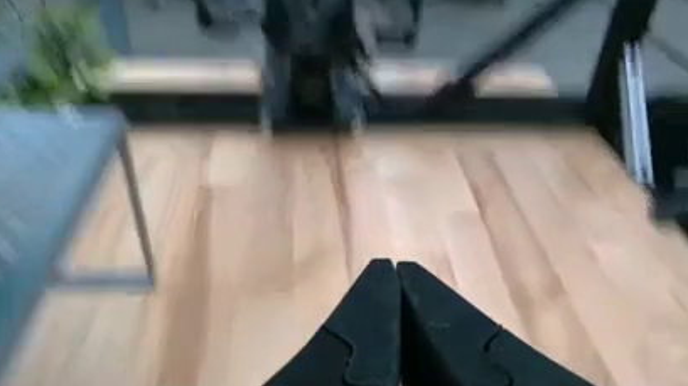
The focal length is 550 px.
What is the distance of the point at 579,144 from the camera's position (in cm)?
66.4

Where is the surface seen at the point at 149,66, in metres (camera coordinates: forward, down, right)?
(0.774, -0.179, -0.276)

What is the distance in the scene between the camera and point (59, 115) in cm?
35.4

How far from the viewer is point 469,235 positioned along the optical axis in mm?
516

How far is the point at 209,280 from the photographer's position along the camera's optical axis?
0.45 meters

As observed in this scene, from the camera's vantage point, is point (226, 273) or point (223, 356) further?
point (226, 273)

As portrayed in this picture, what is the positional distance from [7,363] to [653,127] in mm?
725

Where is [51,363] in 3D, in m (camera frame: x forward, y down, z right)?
(0.381, 0.120, -0.206)

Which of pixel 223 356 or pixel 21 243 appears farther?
pixel 223 356

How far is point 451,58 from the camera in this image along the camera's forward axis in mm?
3028

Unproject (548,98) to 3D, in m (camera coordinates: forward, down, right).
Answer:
(0.723, -0.125, 0.272)

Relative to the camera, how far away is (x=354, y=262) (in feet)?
1.57

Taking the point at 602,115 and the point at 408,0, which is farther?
the point at 602,115

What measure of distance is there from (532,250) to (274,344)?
0.25 m

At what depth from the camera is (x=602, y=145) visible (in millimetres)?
664

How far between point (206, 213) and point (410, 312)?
46.4 centimetres

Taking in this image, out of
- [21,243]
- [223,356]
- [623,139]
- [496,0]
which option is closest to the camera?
[21,243]

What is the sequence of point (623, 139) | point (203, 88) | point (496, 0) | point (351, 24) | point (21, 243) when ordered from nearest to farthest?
point (21, 243) → point (351, 24) → point (623, 139) → point (203, 88) → point (496, 0)

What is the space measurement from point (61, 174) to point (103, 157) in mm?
27

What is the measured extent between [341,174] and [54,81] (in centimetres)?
29.3

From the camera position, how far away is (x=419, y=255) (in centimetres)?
48.8

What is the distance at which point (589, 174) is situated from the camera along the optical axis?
2.008ft
